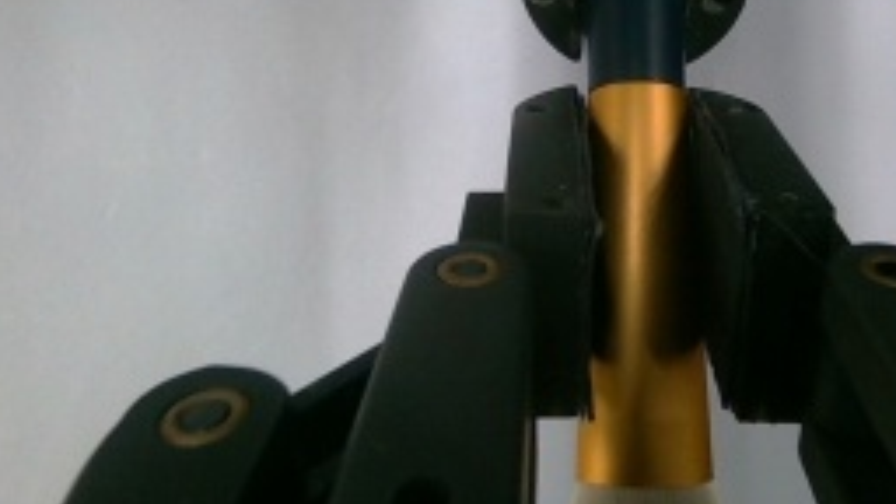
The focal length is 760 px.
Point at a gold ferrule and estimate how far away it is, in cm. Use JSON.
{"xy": [645, 432], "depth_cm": 8.1}
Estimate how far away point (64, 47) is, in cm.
16.6
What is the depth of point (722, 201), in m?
0.080
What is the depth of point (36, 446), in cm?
16.4
